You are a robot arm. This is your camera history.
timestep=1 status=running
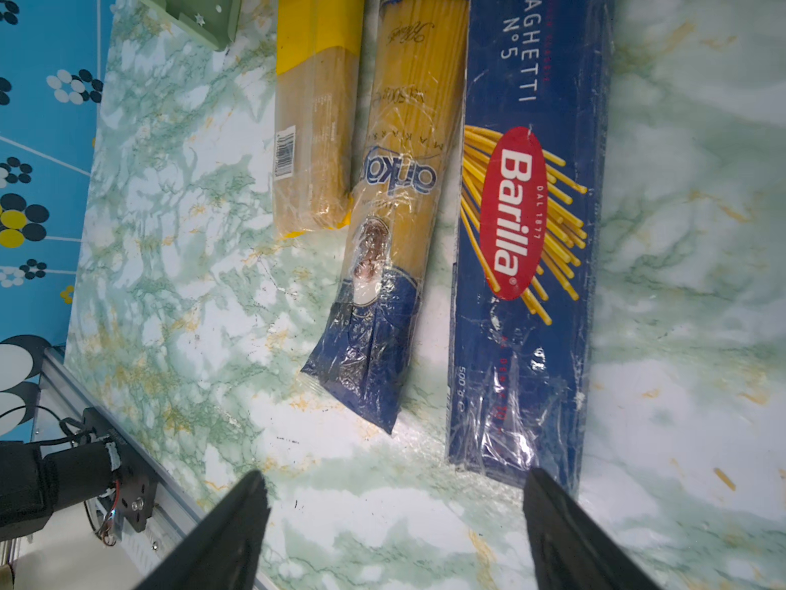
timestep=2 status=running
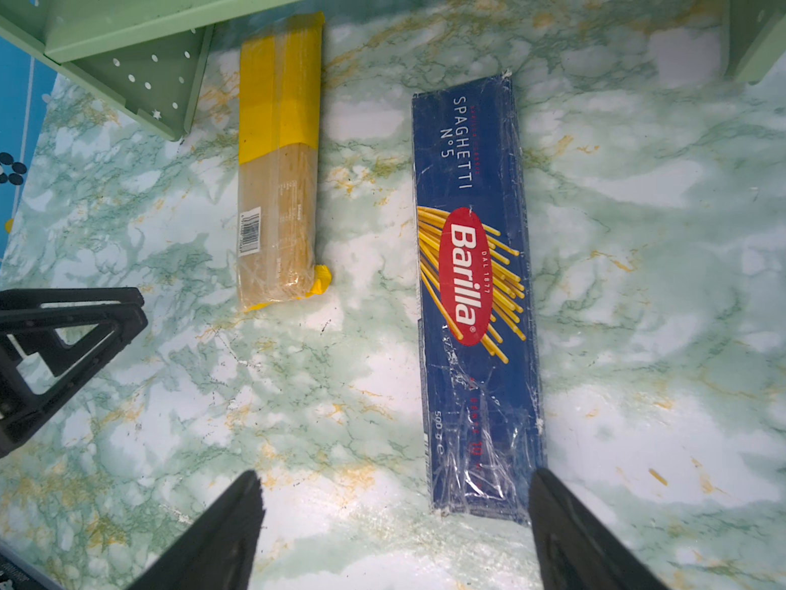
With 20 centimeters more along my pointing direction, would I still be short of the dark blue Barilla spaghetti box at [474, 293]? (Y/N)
N
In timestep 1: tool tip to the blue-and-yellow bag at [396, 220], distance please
15.5 centimeters
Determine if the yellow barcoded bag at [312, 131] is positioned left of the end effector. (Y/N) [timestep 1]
Y
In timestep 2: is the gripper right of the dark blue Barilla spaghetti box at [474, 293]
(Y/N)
N
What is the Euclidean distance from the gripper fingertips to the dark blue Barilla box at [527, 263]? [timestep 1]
12.0 centimeters
